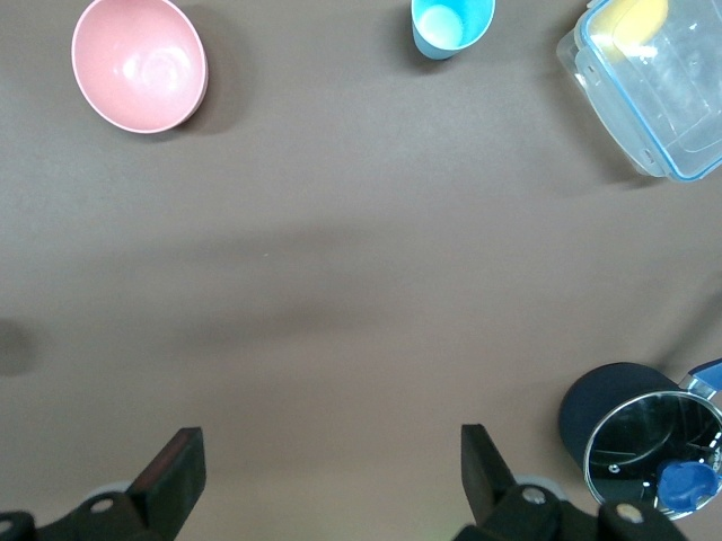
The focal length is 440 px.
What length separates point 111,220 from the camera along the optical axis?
1.752 ft

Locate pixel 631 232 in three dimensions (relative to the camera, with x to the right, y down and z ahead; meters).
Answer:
(0.325, -0.048, 0.526)

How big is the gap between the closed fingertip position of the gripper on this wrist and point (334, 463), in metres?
0.489

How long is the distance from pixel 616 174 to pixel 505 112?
0.152m

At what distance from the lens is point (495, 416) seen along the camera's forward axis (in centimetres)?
58.5

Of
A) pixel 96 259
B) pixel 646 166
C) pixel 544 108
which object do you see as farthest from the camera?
pixel 96 259

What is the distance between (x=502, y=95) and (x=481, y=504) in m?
0.474

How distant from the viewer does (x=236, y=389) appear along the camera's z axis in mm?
582

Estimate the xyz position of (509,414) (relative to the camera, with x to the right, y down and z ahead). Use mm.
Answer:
(195, 191, 584)

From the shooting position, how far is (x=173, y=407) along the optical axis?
0.590 m

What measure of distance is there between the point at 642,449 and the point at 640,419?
0.046m

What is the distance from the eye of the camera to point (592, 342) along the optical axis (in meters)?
0.559

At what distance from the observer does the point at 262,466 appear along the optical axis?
1.996ft

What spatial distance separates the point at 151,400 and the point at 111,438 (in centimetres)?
8.8

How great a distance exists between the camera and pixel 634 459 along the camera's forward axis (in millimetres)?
566

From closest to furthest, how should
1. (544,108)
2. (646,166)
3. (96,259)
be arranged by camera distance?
(646,166), (544,108), (96,259)

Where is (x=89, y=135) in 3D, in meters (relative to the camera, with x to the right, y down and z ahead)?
(-0.325, -0.162, 0.512)

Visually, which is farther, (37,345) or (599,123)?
(37,345)

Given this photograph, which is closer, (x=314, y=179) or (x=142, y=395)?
(x=314, y=179)

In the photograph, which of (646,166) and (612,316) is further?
(612,316)

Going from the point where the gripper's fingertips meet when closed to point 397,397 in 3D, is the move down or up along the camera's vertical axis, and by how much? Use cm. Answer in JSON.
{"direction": "down", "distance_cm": 10.7}

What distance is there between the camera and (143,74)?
484 mm

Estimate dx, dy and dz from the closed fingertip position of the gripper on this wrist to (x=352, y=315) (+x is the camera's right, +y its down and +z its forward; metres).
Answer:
(-0.004, -0.005, 0.392)

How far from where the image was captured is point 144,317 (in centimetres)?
56.2

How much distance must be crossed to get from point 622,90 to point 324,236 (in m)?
0.347

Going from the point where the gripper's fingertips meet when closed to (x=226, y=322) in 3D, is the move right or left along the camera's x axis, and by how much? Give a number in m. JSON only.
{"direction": "left", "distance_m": 0.166}

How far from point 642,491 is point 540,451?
4.89 inches
